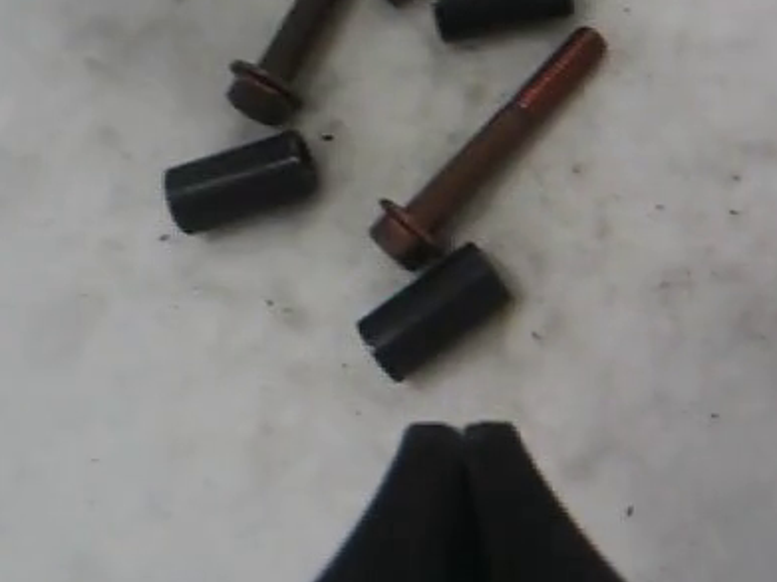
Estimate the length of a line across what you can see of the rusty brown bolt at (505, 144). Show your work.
True span: about 7.2 cm
Edges: (384, 252), (597, 64)
Span in pixels = sqrt((597 - 384)^2 + (252 - 64)^2) = 284 px
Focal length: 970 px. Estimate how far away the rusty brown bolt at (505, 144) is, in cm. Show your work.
Distance from the camera = focal length * true span / span in pixels = 970 * 7.2 / 284 = 24.6 cm
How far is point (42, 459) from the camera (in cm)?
24.4
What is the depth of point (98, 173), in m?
0.258
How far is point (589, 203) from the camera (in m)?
0.239
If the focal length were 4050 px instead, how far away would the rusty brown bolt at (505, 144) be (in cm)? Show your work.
Distance from the camera = focal length * true span / span in pixels = 4050 * 7.2 / 284 = 102.7 cm
